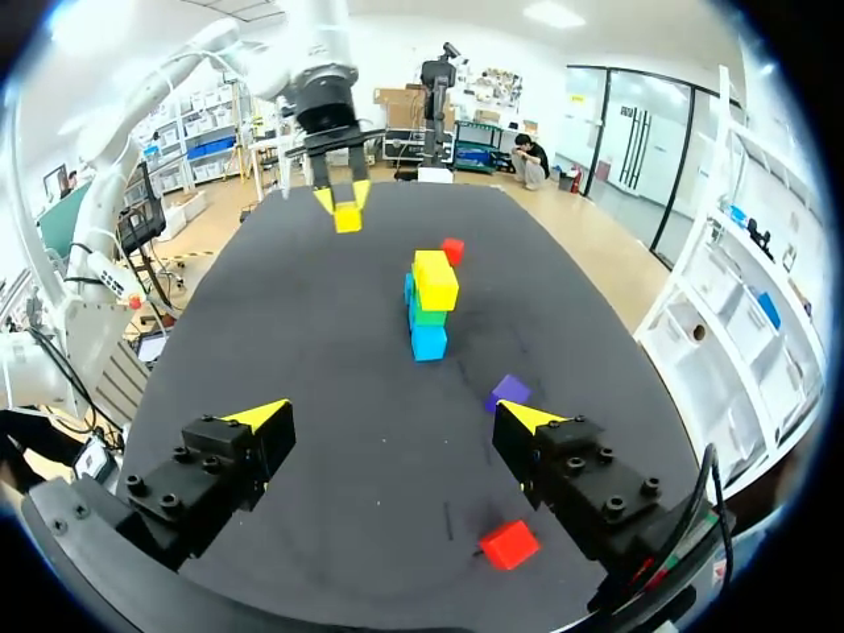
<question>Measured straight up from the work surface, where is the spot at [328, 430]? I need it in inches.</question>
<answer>approximately 0.0 inches</answer>
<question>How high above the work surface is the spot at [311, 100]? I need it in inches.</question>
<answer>approximately 9.6 inches</answer>
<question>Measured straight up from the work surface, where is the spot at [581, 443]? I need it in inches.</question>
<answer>approximately 6.8 inches</answer>
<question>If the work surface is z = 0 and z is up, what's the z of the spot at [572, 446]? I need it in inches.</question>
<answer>approximately 6.8 inches</answer>
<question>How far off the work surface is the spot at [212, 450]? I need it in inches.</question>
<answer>approximately 6.6 inches</answer>
